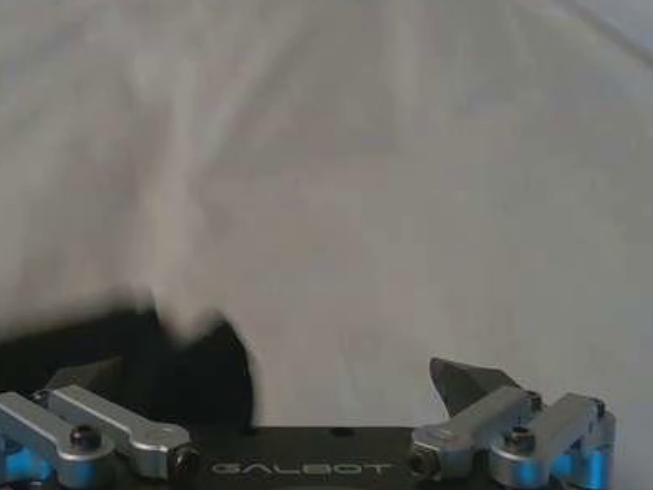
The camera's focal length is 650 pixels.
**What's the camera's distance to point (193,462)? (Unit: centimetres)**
12.2 cm

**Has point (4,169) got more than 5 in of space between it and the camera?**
Yep

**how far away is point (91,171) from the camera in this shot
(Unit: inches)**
12.3 in

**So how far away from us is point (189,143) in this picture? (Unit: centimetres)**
33.0 cm

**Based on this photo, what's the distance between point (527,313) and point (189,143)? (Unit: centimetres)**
18.2 cm

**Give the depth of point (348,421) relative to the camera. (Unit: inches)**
8.9 in

